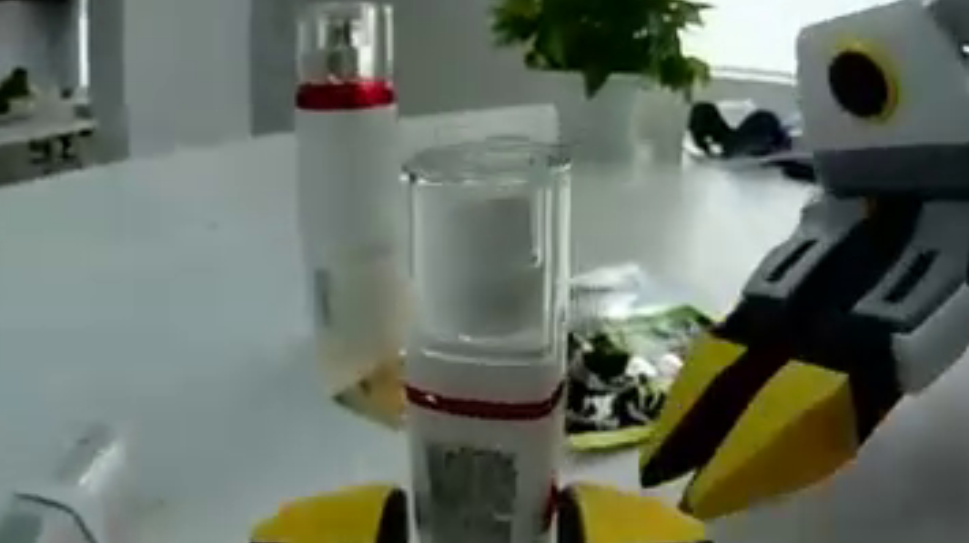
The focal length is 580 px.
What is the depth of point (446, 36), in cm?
278.6
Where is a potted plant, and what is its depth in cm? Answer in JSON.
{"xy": [610, 15], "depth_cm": 85.0}
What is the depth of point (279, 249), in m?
0.430
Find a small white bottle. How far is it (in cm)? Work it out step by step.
Position in the image: (487, 356)
Endpoints: (407, 387), (560, 389)
Size in the image = √((560 − 407)² + (389 − 387)²) = 153 px
Physical size ≈ 2.6 cm
Distance from the camera = focal length × physical size ÷ size in the image = 580 × 2.6 ÷ 153 = 9.9 cm
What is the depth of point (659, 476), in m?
0.148
